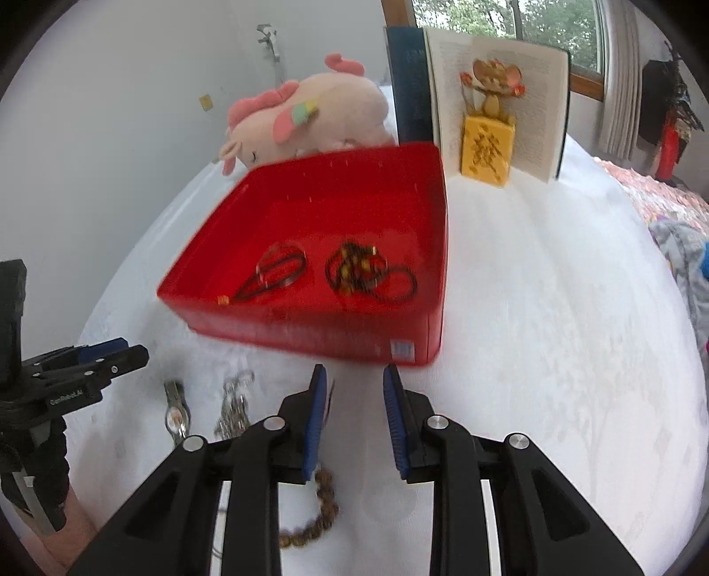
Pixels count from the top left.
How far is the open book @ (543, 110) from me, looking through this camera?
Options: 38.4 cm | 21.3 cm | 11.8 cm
21.3 cm
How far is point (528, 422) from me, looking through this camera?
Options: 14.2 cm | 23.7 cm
14.2 cm
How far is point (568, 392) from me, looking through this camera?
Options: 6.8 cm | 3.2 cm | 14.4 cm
14.4 cm
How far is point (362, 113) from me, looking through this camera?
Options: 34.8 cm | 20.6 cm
34.8 cm
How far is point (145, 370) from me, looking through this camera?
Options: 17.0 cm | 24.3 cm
24.3 cm
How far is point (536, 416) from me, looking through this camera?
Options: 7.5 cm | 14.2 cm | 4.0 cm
14.2 cm
